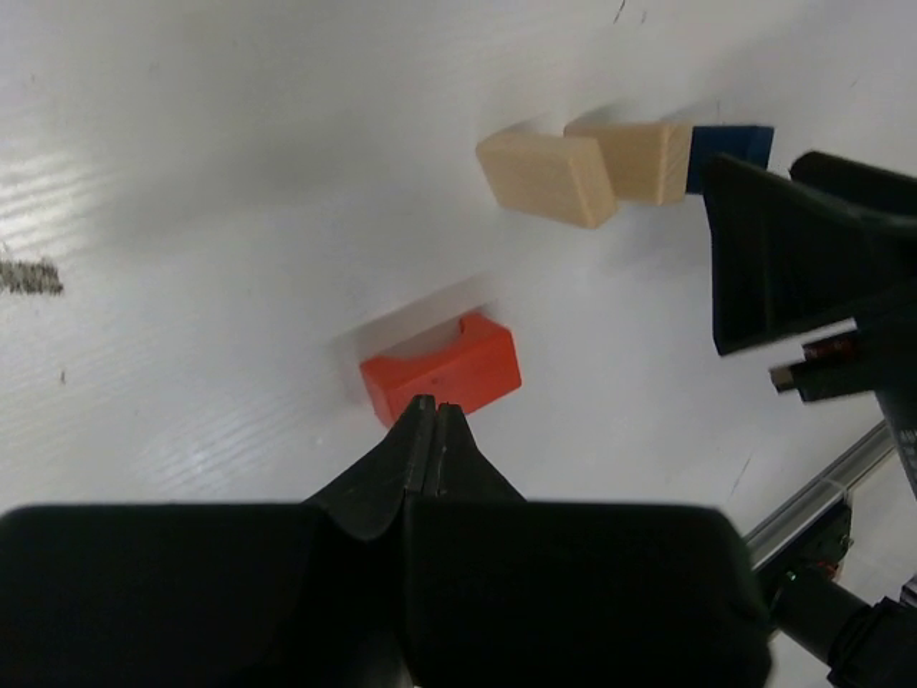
[request] Which direction, right or left, would the dark blue block located at (747, 144) need to go to end up on the other side of the orange-red block located at (476, 369) as seen by the camera?
[reply] left
[request] Which has less clearance from the photo's bottom edge, the pale wood block located at (542, 175) or the orange-red block located at (476, 369)?
[reply] the orange-red block
[request] Should I tell a person facing the camera to turn to their right from the orange-red block located at (476, 369) to find the dark blue block located at (747, 144)?
[reply] no
[request] Scanning this photo from bottom to top, which do you reach first, the pale wood block located at (542, 175) or the orange-red block located at (476, 369)?
[reply] the orange-red block
